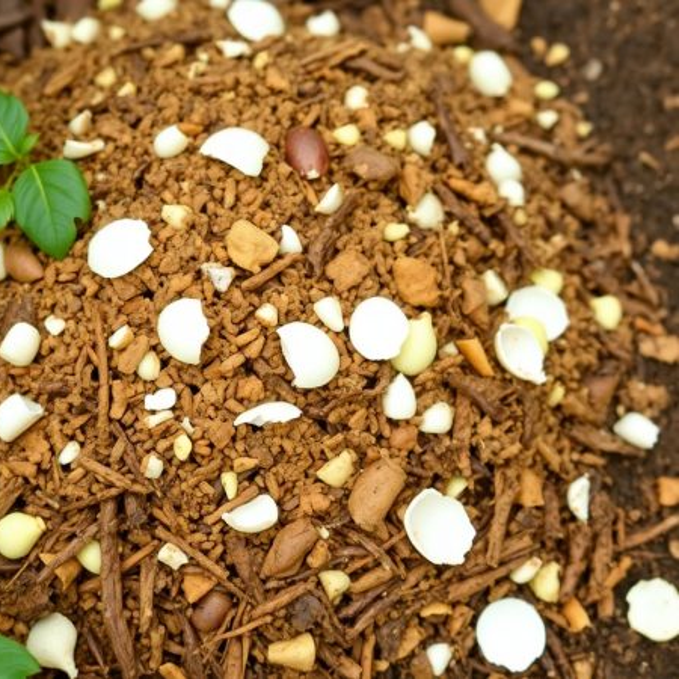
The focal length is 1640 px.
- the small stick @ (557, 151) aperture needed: 8mm
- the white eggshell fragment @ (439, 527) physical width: 28mm
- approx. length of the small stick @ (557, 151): 62mm
